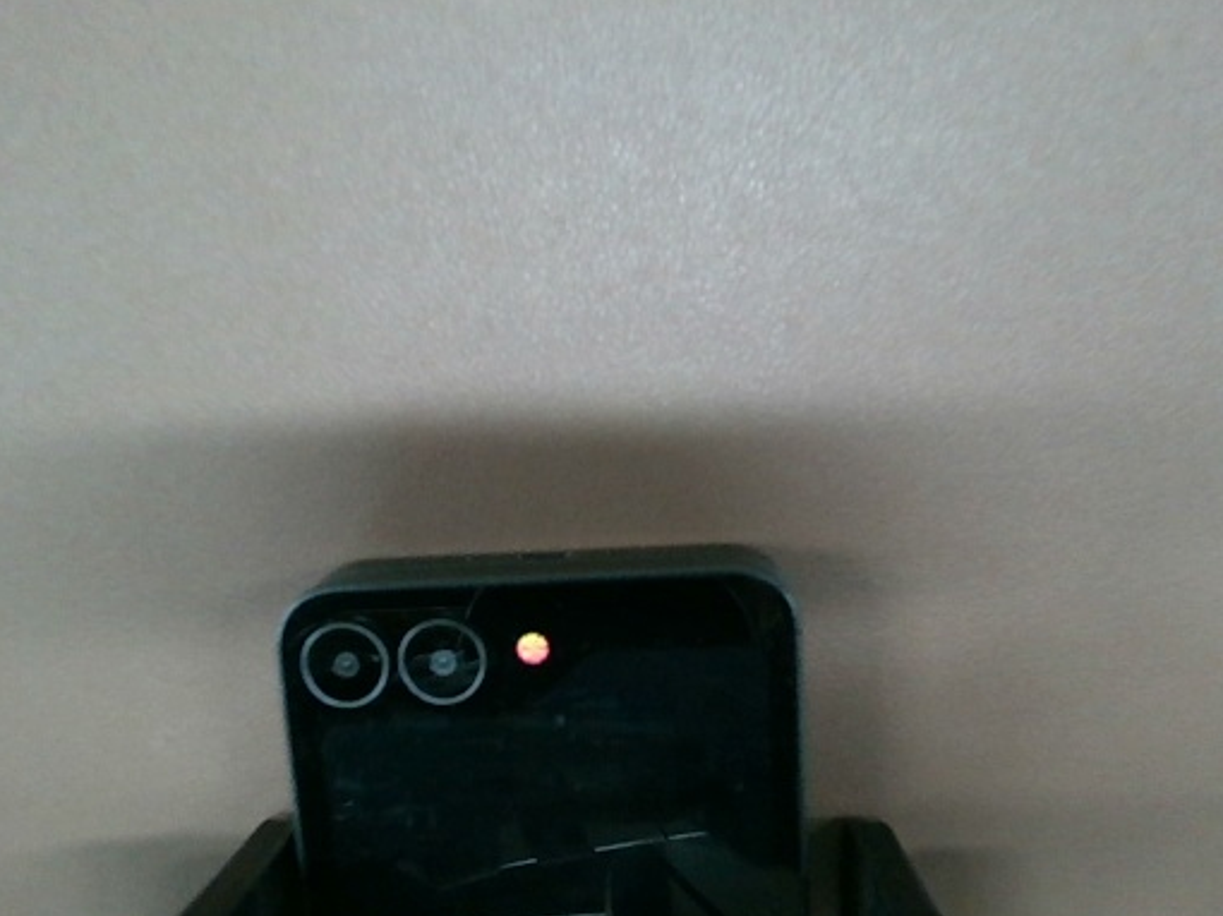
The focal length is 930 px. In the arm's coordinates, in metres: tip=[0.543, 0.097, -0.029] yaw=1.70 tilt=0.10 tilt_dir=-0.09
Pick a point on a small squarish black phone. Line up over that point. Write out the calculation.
Small squarish black phone: at (545, 806)
Spot straight below the gripper: (577, 846)
Error right in the image ≈ 0.000 m
Error up in the image ≈ 0.027 m
Image right, in the arm's axes = (cos(yaw), sin(yaw)) = (cos(1.70), sin(1.70)) = (-0.129, 0.992)
Image up, in the arm's axes = (-sin(yaw), cos(yaw)) = (-0.992, -0.129)
Move = error right * image right + error up * image up = 0.000 * (-0.129, 0.992) + 0.027 * (-0.992, -0.129) = (-0.027, -0.003) m
Goal = tip + move = (0.543, 0.097) + (-0.027, -0.003) = (0.516, 0.094) m
Distance to move = sqrt((-0.027)^2 + (-0.003)^2) = 0.027 m
Already lined up (within 0.02 m)? 0.027 >= 0.02, so no
